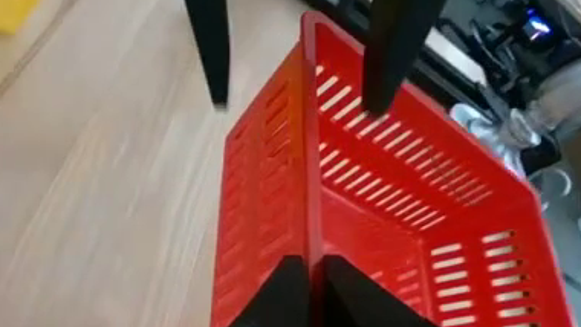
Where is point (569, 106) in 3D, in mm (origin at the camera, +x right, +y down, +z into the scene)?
(265, -54, 491)

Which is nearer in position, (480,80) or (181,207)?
(181,207)

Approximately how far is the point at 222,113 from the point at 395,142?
205mm

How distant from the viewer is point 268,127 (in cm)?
15.3

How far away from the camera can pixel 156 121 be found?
335 mm

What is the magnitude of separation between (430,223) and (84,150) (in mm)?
198

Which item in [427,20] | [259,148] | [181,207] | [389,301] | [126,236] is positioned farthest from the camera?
[181,207]

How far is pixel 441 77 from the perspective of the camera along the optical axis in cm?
65.5

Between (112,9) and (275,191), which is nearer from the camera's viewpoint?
(275,191)

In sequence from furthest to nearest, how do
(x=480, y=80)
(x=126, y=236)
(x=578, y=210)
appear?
1. (x=578, y=210)
2. (x=480, y=80)
3. (x=126, y=236)

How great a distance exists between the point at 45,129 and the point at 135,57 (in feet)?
0.327

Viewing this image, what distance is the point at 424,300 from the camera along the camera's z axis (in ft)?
0.757

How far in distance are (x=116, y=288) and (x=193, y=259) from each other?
0.171 feet

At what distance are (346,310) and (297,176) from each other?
52mm

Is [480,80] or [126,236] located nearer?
[126,236]

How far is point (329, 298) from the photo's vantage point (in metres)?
0.089

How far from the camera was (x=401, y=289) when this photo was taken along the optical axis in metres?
0.222

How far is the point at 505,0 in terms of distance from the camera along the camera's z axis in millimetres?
3789

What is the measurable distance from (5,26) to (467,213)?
0.917 ft

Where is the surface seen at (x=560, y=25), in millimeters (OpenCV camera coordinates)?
(1794, -916, 3468)

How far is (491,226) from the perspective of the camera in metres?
0.235

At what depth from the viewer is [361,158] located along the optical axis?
0.666 ft

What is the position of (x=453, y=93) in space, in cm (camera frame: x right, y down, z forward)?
(19.7, -8.4, 62.4)
